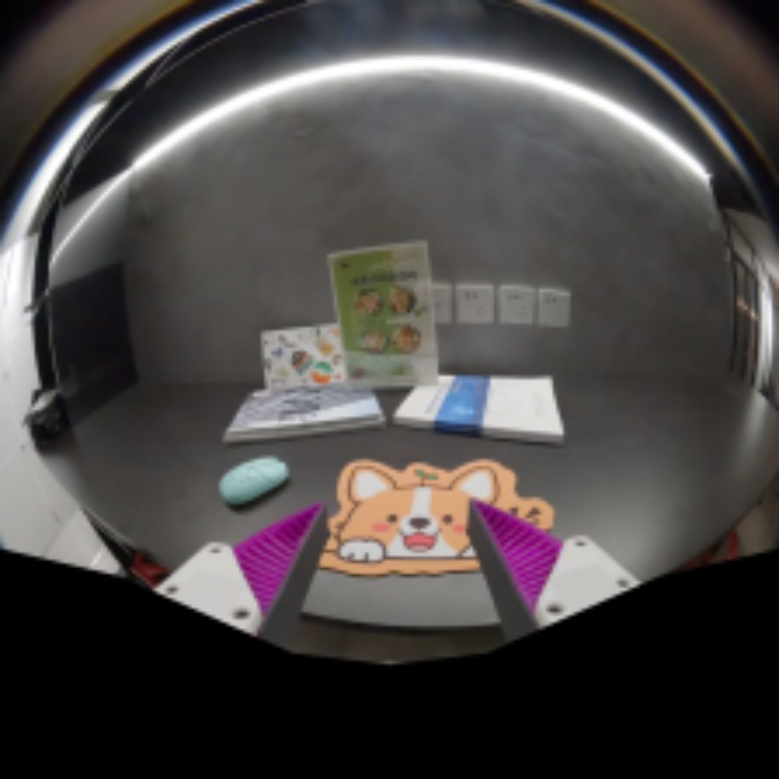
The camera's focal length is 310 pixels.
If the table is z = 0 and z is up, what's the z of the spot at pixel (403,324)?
15.4 centimetres
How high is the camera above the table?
26.2 centimetres
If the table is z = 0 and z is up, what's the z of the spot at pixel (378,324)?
15.6 centimetres
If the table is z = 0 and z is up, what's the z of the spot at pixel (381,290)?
22.8 centimetres
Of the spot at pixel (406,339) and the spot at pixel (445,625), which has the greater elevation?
the spot at pixel (406,339)
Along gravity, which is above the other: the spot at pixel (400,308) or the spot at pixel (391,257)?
the spot at pixel (391,257)
